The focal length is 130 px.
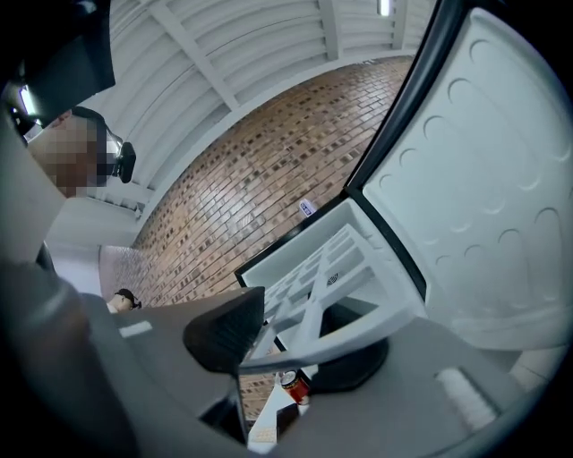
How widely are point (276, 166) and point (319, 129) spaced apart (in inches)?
16.02

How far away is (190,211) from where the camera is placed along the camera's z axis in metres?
0.967

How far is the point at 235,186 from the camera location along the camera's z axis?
0.885m

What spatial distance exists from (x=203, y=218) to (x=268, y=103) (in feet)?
3.837

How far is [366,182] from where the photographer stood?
0.802 ft

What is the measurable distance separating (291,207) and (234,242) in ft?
1.360

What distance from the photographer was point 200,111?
1.059 metres

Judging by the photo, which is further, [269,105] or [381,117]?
[269,105]

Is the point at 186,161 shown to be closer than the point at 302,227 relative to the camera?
No

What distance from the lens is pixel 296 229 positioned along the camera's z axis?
0.357 m

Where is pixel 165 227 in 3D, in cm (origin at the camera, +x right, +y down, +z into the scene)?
(-116.8, 3.3, 103.9)

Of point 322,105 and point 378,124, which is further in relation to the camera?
point 322,105

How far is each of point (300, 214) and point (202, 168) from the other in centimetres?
96.7

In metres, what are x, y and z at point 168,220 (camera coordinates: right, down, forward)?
(-1.115, -0.035, 1.037)

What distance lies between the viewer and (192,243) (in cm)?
89.7

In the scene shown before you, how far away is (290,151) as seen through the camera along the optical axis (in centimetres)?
82.7

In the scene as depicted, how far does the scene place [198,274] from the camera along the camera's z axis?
0.836m

